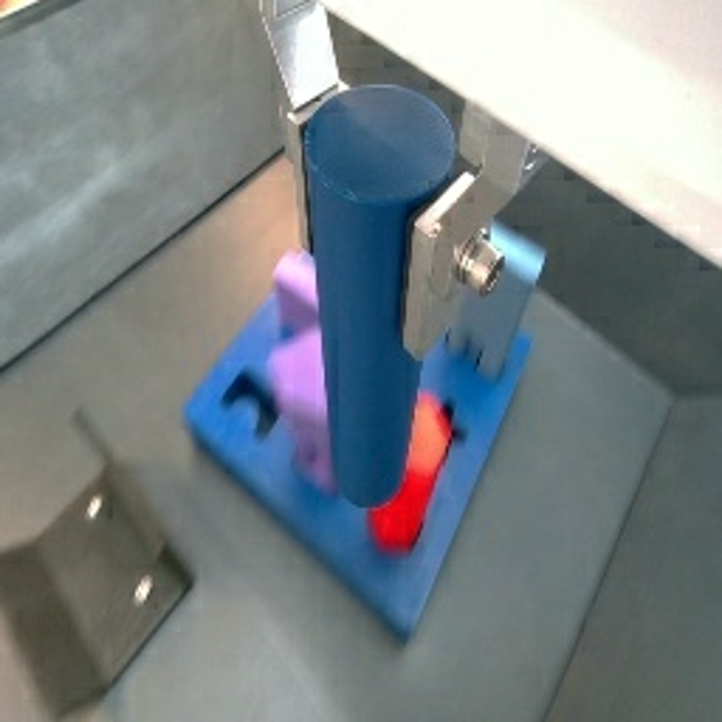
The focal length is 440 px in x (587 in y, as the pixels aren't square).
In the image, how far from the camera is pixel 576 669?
32.7 centimetres

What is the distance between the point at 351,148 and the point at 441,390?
0.29 metres

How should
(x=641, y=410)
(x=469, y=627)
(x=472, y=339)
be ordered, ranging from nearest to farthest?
(x=469, y=627)
(x=472, y=339)
(x=641, y=410)

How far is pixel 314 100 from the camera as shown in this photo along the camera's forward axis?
12.9 cm

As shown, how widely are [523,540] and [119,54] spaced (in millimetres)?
569

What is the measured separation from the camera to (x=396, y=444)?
0.635 ft

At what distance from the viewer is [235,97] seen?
56.2 cm

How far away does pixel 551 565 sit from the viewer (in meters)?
0.37

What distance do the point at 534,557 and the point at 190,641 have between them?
287mm

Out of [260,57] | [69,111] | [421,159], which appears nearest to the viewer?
[421,159]

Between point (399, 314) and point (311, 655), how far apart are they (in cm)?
27.8

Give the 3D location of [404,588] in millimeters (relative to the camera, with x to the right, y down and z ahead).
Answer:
(37, 123, 315)

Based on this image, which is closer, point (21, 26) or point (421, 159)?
point (421, 159)

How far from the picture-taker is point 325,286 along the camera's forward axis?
0.449ft

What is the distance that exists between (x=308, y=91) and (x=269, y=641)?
317 mm

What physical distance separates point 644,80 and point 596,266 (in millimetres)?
432

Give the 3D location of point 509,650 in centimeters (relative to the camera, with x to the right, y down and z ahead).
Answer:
(12.3, 17.1, 34.3)

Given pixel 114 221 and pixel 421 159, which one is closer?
pixel 421 159

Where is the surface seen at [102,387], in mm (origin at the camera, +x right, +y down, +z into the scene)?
(-251, 20, 439)

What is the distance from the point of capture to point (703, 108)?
0.06m

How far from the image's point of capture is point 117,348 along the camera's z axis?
0.46m

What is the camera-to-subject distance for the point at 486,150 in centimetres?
10.2
